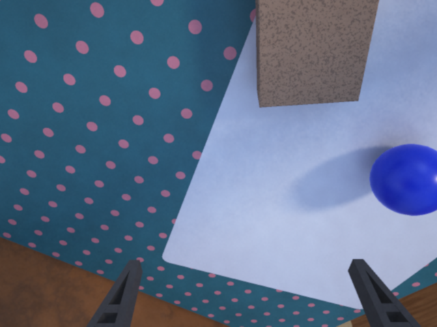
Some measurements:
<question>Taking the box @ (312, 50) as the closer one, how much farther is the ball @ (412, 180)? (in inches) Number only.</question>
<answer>1.5</answer>
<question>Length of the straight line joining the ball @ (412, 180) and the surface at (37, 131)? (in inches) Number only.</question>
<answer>14.1</answer>
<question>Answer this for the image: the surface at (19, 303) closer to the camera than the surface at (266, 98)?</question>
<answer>no</answer>
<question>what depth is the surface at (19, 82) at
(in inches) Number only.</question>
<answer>10.6</answer>
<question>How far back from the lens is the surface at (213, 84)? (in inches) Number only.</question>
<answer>10.3</answer>
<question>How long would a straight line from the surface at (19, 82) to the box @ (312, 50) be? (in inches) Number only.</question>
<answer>10.2</answer>
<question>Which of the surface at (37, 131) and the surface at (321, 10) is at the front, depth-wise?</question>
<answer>surface at (321, 10)</answer>
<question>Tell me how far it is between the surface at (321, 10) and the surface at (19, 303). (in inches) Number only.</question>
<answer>22.3</answer>
